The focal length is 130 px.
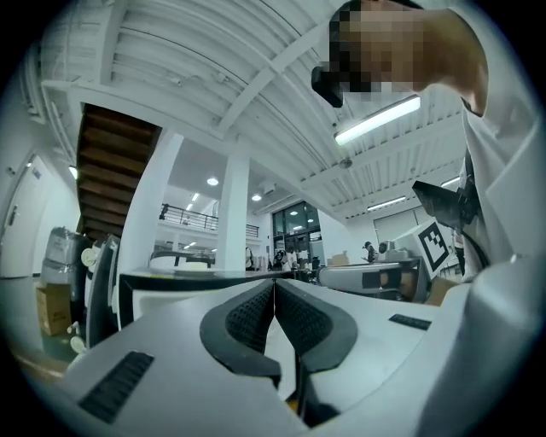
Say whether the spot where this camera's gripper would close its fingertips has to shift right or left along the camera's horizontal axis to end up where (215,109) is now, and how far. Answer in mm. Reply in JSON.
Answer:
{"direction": "left", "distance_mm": 1211}

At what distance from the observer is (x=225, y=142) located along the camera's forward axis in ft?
7.92

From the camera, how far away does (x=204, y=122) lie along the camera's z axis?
6.705ft

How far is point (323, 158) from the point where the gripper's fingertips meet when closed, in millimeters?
3913

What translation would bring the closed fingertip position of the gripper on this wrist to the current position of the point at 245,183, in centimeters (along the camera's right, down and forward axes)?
(-56.6, -70.5, 221.8)

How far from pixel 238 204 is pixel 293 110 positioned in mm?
2203

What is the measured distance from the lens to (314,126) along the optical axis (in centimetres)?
249.2

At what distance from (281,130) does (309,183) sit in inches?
75.40

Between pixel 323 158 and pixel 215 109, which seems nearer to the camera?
pixel 215 109

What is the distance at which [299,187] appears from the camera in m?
4.02

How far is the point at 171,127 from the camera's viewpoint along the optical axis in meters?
1.81

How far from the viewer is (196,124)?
1.93 metres

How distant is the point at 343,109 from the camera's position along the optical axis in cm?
202.6

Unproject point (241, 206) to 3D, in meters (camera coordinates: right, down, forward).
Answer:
(-0.565, -0.179, 2.084)

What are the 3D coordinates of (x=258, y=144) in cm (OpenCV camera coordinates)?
(-42.4, -182.7, 294.0)

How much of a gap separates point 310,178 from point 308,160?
700 millimetres

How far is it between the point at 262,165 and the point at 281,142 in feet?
2.46

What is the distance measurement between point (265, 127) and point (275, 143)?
49.8 centimetres

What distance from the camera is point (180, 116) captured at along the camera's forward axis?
169.4 cm

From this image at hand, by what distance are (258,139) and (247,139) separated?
26.7cm

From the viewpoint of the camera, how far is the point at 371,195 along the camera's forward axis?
5.01 meters

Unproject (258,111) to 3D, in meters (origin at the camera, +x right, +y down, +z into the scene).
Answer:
(-0.344, -2.159, 2.157)

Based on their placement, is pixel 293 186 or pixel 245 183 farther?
pixel 293 186
